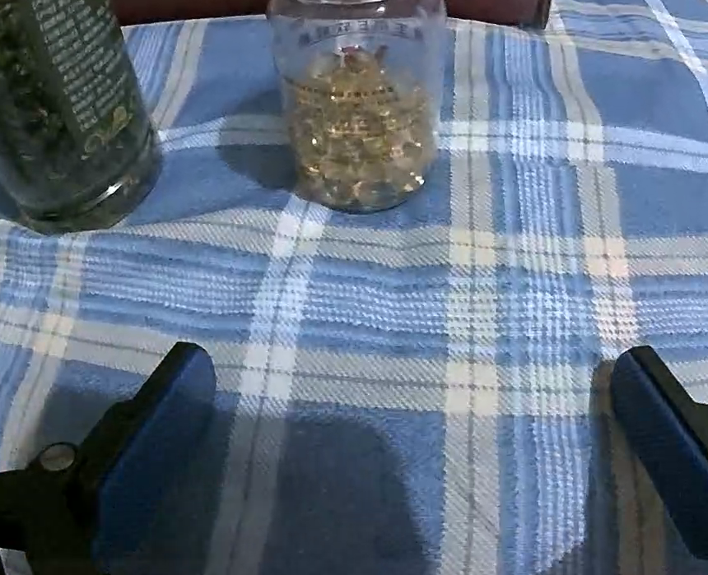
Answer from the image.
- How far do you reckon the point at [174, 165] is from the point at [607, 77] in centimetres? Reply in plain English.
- A string stretched from the point at [174, 165] to the point at [607, 77] would measure 16.3 cm.
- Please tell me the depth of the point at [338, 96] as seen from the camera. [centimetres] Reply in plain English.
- The point at [338, 96] lies at roughly 11.5 cm from the camera.
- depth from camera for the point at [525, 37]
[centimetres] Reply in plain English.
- From where the picture was taken, the point at [525, 37] is about 17.9 cm away.
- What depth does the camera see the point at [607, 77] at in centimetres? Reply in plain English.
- The depth of the point at [607, 77] is 16.5 cm.
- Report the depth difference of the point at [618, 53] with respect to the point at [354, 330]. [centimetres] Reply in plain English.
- The front-to-back separation from the point at [354, 330] back to the point at [618, 53] is 5.1 cm.
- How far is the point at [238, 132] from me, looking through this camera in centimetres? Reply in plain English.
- In this image, the depth of the point at [238, 132] is roughly 16.4 cm.
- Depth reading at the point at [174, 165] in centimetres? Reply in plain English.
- Along the camera's viewing axis, the point at [174, 165] is 15.8 cm out.
